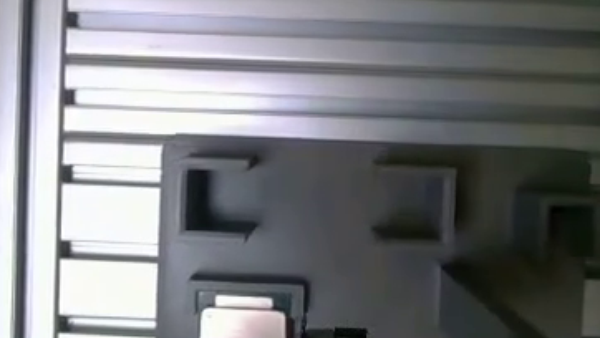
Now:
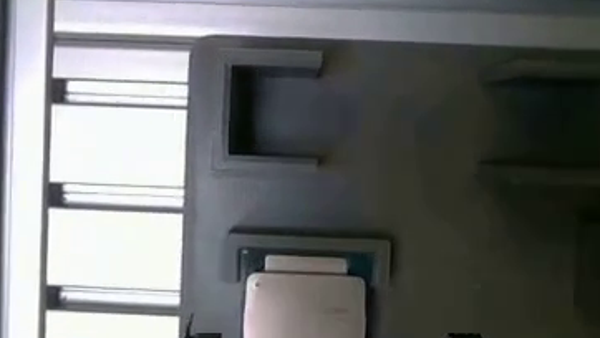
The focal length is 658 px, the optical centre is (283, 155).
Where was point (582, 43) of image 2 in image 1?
[447, 140]
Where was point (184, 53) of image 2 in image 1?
[158, 147]
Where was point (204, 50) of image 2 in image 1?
[170, 153]
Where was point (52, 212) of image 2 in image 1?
[62, 262]
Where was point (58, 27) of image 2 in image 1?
[67, 128]
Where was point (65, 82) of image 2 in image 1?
[72, 166]
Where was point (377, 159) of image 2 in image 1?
[297, 225]
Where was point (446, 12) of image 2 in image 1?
[348, 117]
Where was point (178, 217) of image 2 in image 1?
[154, 266]
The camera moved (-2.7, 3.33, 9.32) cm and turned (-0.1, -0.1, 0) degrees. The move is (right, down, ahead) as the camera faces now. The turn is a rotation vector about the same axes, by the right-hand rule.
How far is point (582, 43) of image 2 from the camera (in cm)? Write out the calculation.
Same point in image 1: (447, 140)
Lens distortion: small
Without the rotation = (447, 140) rotated by (0.1, 0.1, 0) degrees = (448, 139)
Shift in x = 448 - 582 = -134 px
Pixels from centre = 448 - 283 = 165 px
Depth = (focal length * move right - pixels from centre * move ahead) / shift = (658 * (-2.7) - 165 * 9.32) / (-134) = (-1776.6 - 1537.8) / (-134) = -3314.4 / (-134) = 24.7 cm
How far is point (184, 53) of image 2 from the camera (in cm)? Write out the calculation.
Same point in image 1: (158, 147)
Lens distortion: small
Without the rotation = (158, 147) rotated by (0.1, 0.1, 0) degrees = (159, 146)
Shift in y = 146 - 53 = 93 px
Pixels from centre = 146 - 155 = -9 px
Depth = (focal length * move down - pixels from centre * move ahead) / shift = (658 * 3.33 - (-9) * 9.32) / 93 = (2191.14 - (-83.88)) / 93 = 2275.02 / 93 = 24.5 cm
